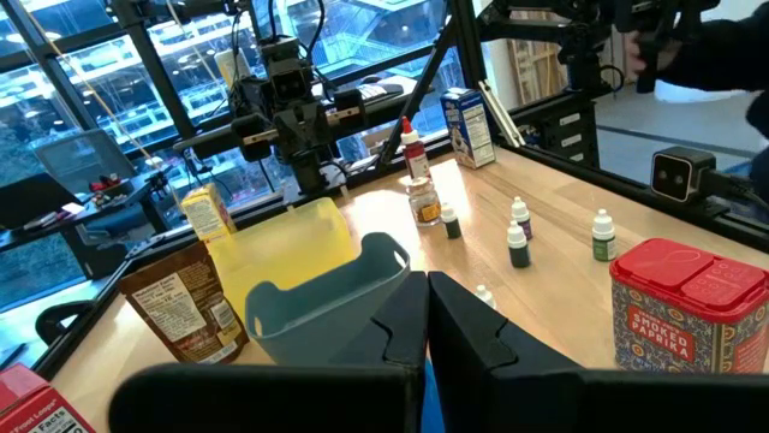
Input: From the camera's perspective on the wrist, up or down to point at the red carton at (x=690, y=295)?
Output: down
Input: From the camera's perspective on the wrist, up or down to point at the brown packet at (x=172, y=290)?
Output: down
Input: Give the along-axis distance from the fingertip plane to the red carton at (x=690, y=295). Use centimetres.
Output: 7.5 centimetres
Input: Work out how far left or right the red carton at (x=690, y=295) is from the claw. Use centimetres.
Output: right 14.3 centimetres
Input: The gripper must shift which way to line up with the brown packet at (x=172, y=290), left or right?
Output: left
